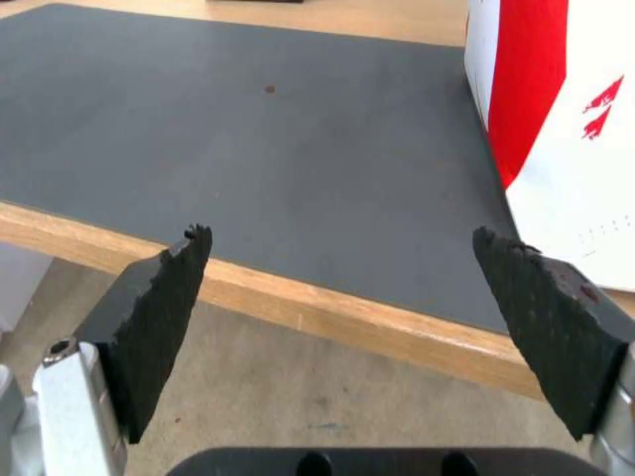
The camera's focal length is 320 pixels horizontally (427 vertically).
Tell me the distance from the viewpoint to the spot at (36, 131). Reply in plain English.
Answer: Its depth is about 0.352 m.
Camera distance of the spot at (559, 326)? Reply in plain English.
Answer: About 0.090 m from the camera.
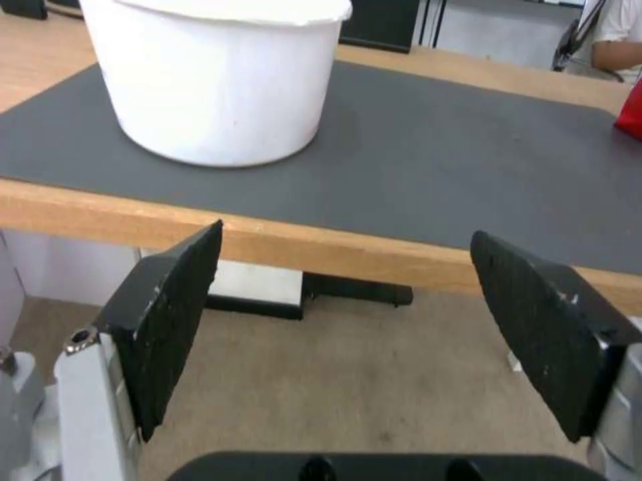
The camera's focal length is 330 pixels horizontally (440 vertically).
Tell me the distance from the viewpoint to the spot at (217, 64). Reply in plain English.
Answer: Its depth is about 0.220 m.
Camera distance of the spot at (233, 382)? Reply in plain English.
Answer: About 1.038 m from the camera.
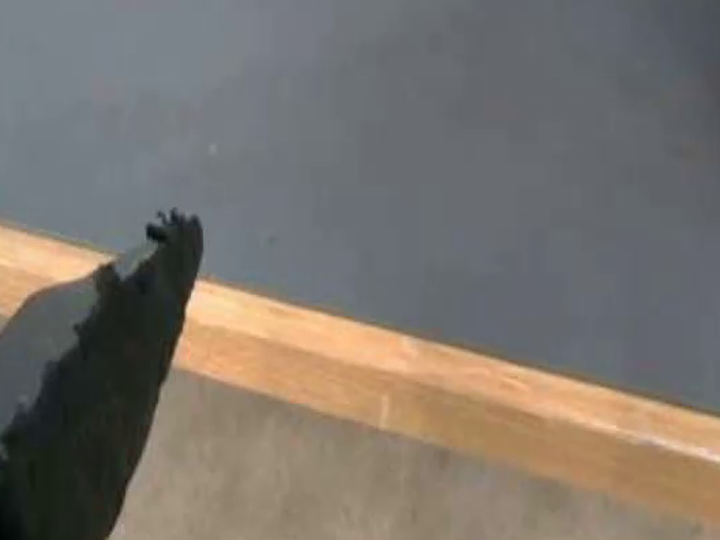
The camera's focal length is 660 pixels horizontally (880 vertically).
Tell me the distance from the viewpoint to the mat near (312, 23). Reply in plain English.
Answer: Its depth is about 0.355 m.
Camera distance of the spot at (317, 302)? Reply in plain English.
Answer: About 0.240 m from the camera.
